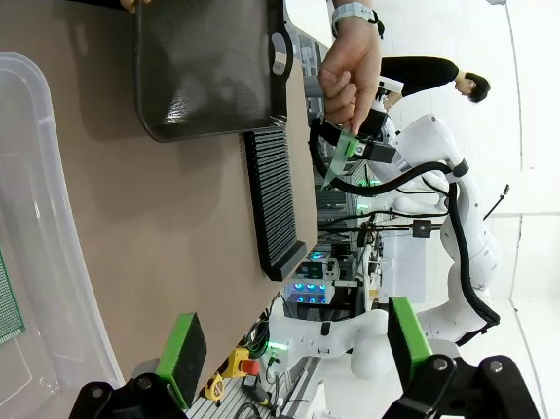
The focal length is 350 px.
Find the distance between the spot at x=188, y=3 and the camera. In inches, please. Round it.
16

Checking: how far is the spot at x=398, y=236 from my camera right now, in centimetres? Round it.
273

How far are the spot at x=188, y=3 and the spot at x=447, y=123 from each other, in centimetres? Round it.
426

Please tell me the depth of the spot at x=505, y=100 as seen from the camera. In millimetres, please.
3574

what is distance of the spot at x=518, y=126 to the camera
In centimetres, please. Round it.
359

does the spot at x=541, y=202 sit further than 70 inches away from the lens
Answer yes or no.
Yes

